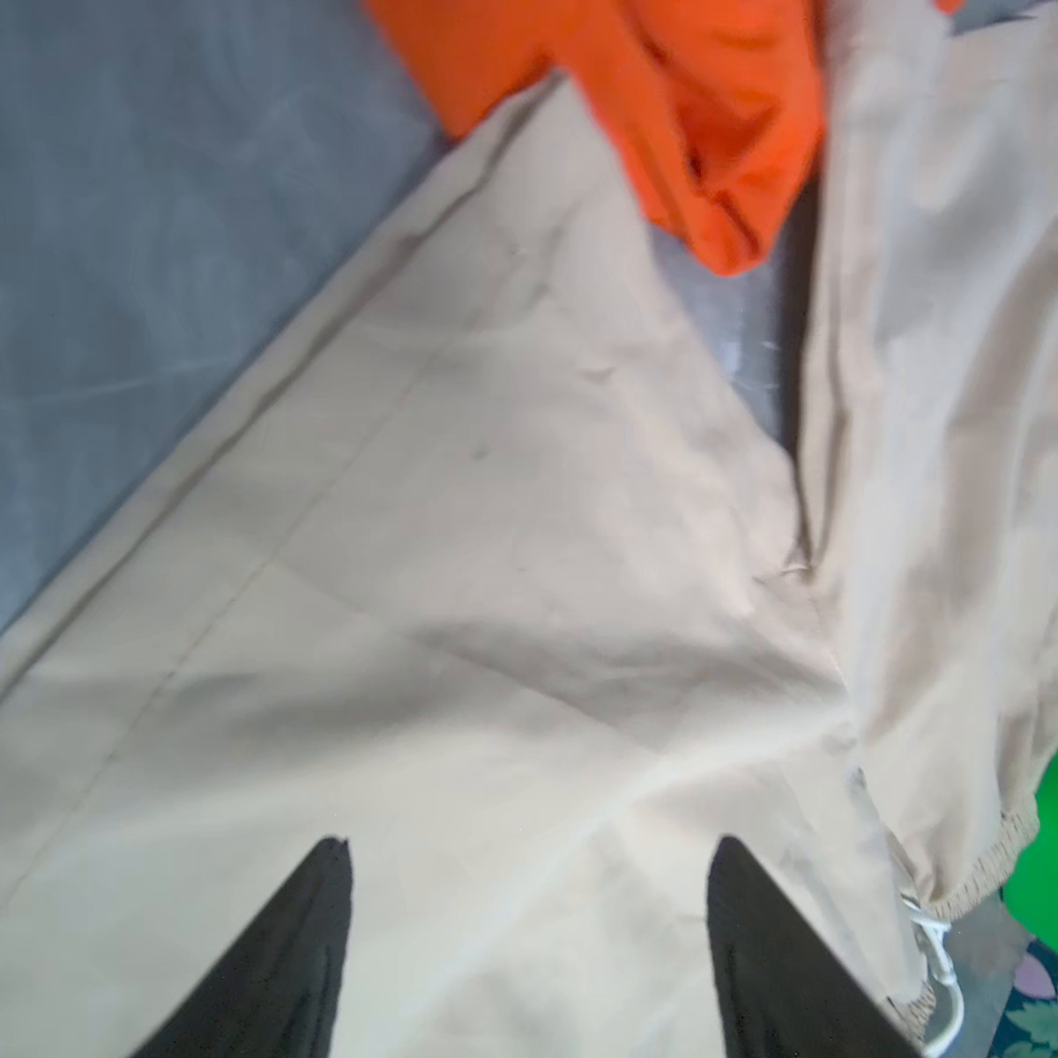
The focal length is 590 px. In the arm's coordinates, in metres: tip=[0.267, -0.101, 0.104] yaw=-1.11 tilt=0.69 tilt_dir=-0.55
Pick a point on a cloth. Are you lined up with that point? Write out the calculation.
Cloth: at (700, 78)
Where the gripper would land if it went straight down: (343, 697)
Error right in the picture ≈ 0.092 m
Error up in the picture ≈ 0.161 m
Picture right, in the arm's axes = (cos(yaw), sin(yaw)) = (cos(-1.11), sin(-1.11)) = (0.445, -0.896)
Picture up, in the arm's axes = (-sin(yaw), cos(yaw)) = (0.896, 0.445)
Move = error right × picture right + error up × picture up = 0.092 × (0.445, -0.896) + 0.161 × (0.896, 0.445) = (0.185, -0.011) m
New position = tip + move = (0.267, -0.101) + (0.185, -0.011) = (0.452, -0.112) m
Distance to move = √(0.185² + (-0.011)²) = 0.185 m
Lined up (within 0.02 m)? 0.185 ≥ 0.02, so no
